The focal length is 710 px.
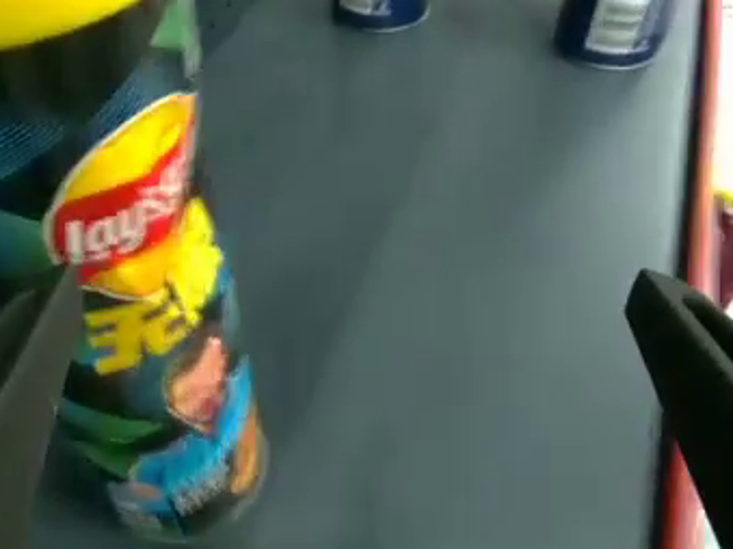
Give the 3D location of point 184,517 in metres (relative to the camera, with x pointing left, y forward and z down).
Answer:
(0.063, 0.234, 0.085)

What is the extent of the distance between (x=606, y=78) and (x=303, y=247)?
22.1 centimetres

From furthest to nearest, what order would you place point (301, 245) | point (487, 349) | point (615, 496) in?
point (301, 245), point (487, 349), point (615, 496)

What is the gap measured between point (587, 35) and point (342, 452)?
0.309m

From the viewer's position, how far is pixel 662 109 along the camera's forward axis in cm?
41.5

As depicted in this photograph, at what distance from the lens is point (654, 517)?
247 millimetres

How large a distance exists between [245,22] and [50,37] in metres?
0.392

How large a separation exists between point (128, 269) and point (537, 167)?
0.276m

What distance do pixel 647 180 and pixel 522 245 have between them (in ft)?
0.268

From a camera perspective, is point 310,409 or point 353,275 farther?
point 353,275

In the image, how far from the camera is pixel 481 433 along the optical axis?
0.270 m

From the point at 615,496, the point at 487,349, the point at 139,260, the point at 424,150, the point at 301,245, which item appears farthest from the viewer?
the point at 424,150

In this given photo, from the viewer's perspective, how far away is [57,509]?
0.252 m

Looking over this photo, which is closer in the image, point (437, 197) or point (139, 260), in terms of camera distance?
point (139, 260)

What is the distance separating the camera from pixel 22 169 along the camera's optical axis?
0.122 meters

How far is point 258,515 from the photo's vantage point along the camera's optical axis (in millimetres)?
250

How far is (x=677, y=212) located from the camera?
354 mm

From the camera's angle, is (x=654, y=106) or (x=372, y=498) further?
(x=654, y=106)

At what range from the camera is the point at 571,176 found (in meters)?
0.375

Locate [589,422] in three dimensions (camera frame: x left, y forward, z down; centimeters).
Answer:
(-8.4, 27.2, 5.7)

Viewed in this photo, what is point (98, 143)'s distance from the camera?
126 mm

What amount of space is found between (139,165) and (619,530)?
0.663 feet

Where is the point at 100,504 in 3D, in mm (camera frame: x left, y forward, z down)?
(101, 254, 88)
